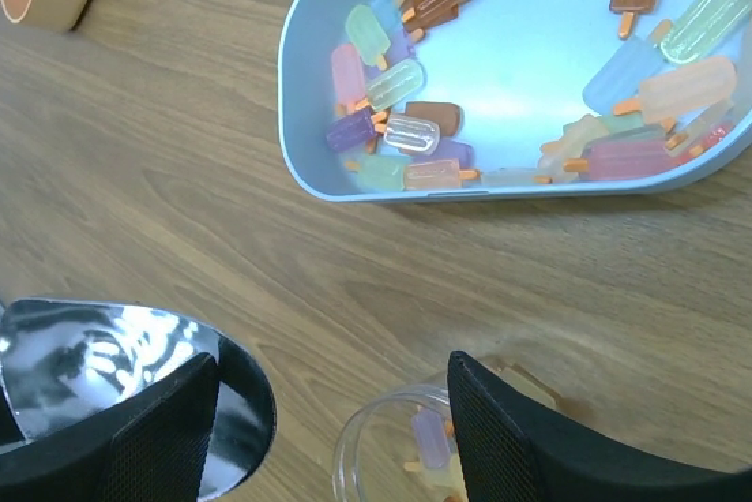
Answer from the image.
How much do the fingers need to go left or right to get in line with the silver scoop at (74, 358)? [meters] For the silver scoop at (74, 358): 0.083 meters to the left.
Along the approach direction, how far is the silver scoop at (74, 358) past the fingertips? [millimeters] I'd say 14 millimeters.
